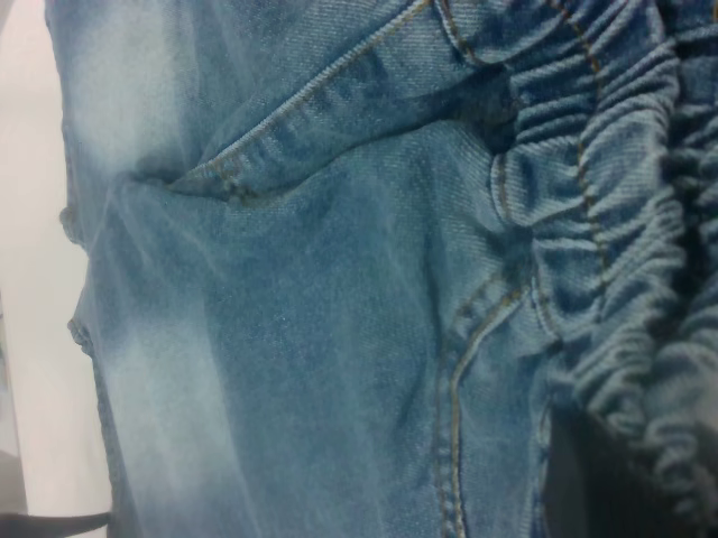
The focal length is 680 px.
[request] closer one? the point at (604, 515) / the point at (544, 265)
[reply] The point at (604, 515).
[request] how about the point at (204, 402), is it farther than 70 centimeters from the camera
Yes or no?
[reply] No.
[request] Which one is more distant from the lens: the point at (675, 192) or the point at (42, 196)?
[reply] The point at (42, 196).
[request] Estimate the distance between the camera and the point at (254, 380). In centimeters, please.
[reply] 30.3 centimeters.
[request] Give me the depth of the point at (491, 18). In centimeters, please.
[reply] 17.1 centimeters.
